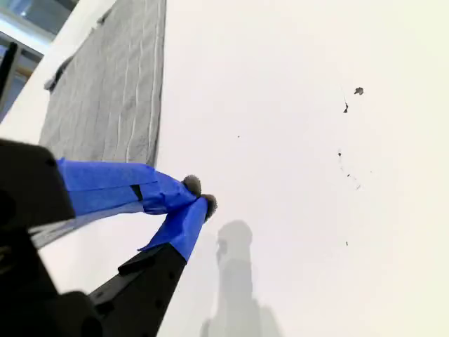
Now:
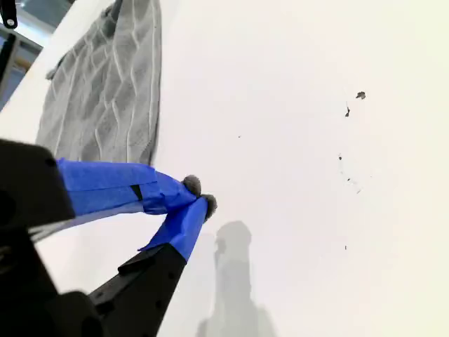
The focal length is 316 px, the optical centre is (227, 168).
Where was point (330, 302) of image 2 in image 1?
[332, 299]
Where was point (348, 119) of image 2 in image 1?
[346, 115]
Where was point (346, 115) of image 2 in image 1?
[345, 111]
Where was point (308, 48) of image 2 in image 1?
[305, 46]
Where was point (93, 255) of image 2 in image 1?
[96, 258]
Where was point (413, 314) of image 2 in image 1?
[416, 308]
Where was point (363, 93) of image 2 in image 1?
[361, 89]
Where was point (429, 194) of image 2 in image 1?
[429, 188]
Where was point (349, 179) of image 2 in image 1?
[348, 175]
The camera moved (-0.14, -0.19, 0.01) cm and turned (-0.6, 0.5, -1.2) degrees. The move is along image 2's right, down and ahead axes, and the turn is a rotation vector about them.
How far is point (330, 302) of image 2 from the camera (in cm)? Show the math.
In image 1: (332, 299)
Lens distortion: small
Corrected for the turn = (332, 299) rotated by (0.6, -0.5, 1.2) degrees = (326, 297)
Disparity in y = 297 - 302 = -5 px, too small to triangulate
Depth by eye ≈ 11.7 cm
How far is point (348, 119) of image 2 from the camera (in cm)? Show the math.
In image 1: (346, 115)
Lens distortion: small
Corrected for the turn = (346, 115) rotated by (0.6, -0.5, 1.2) degrees = (344, 114)
Disparity in y = 114 - 119 = -5 px, too small to triangulate
Depth by eye ≈ 13.5 cm
